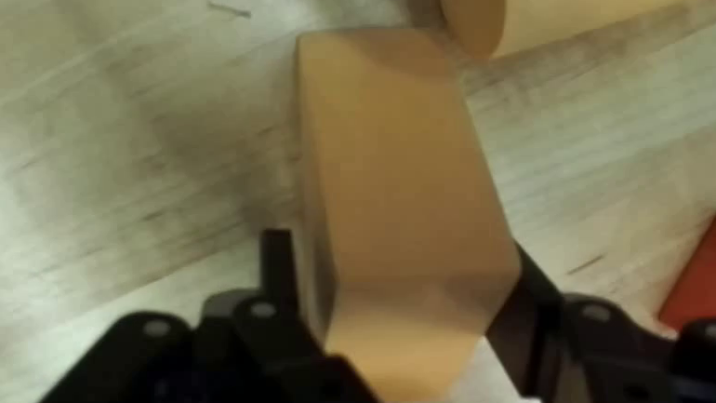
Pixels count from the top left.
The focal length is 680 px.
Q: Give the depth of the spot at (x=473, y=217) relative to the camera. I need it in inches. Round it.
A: About 5 in.
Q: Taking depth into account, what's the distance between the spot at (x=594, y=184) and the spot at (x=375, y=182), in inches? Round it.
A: About 3 in.
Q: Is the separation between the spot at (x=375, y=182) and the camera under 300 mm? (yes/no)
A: Yes.
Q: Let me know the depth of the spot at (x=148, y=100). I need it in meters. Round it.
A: About 0.17 m.
